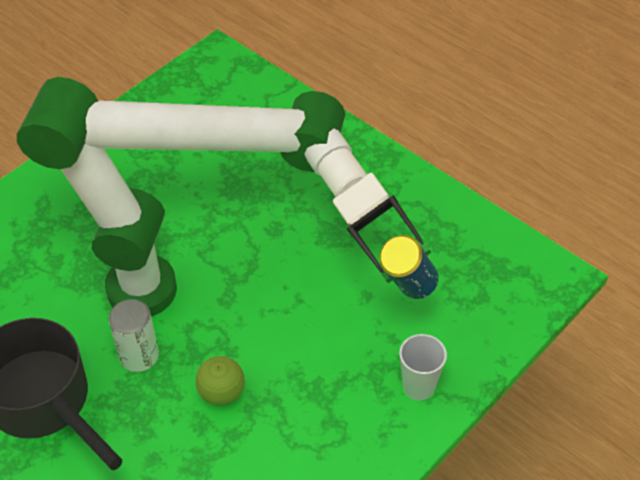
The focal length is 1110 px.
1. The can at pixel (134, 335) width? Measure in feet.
0.2
